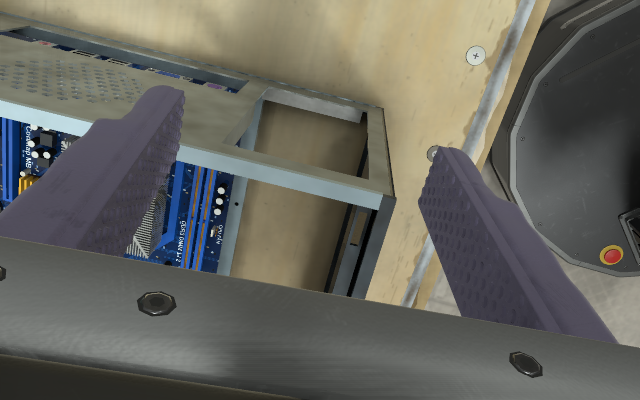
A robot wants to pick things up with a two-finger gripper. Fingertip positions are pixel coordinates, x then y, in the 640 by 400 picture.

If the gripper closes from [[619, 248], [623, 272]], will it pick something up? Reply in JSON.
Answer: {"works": false, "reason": "slips"}

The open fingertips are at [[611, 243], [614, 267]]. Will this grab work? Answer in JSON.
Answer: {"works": true}

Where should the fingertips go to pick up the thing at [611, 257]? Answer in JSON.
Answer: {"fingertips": [[611, 244], [611, 266]]}

